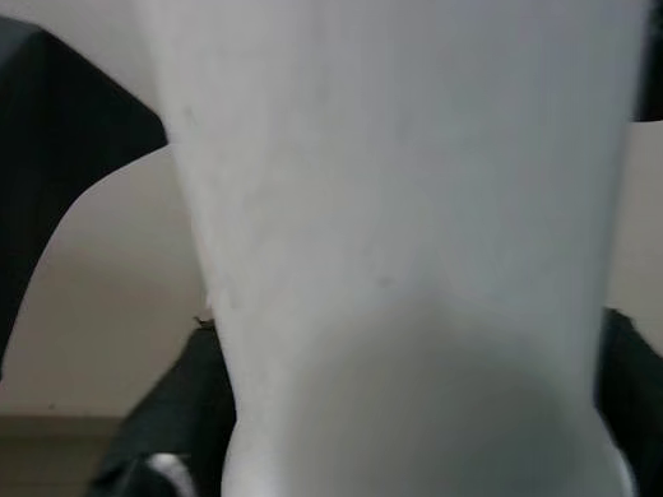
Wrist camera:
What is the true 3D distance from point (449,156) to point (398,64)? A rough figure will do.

Approximately 1 centimetre.

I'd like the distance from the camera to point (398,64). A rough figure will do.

5 centimetres or so.

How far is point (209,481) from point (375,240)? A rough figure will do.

4 centimetres or so.

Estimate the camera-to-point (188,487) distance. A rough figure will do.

Depth: 6 centimetres.

